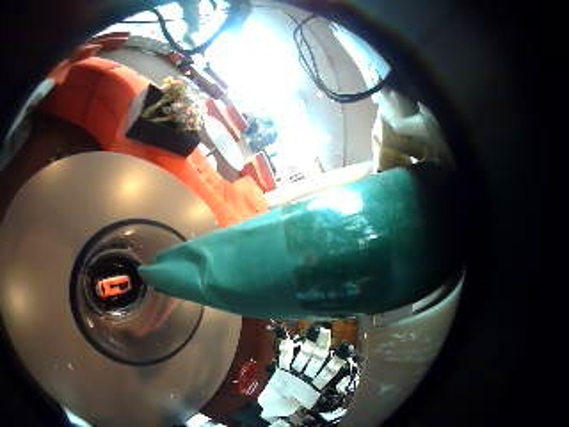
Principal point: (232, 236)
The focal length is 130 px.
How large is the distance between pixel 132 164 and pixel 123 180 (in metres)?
0.066

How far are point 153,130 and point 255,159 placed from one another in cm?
341.5

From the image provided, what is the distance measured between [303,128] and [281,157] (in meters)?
1.336

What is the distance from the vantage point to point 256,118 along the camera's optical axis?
3.829 m

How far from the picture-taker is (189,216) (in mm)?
474

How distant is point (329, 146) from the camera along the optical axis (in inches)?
128.34

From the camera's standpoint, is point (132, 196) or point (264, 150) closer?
point (132, 196)

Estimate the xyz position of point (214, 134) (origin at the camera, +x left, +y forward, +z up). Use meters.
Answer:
(0.229, 1.513, 1.393)

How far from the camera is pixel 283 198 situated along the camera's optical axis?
3035mm

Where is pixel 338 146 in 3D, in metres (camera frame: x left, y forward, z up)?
(-3.596, 3.074, 3.026)

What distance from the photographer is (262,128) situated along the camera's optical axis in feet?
13.229

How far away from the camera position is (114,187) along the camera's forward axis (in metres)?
0.262

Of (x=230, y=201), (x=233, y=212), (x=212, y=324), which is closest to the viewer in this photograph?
(x=212, y=324)

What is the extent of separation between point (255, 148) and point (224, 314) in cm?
570.9

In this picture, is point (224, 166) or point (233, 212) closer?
point (233, 212)

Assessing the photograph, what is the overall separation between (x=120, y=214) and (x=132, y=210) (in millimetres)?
37

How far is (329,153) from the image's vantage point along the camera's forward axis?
11.197ft

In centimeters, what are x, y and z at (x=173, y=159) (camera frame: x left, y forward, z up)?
(30.6, 60.8, 41.3)

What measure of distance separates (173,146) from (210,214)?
426 mm

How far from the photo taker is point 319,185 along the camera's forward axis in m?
2.606

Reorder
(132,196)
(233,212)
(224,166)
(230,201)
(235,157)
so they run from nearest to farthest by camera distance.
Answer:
(132,196)
(233,212)
(230,201)
(235,157)
(224,166)

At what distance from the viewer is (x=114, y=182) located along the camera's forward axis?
26.2 cm

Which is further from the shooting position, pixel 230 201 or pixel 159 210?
pixel 230 201
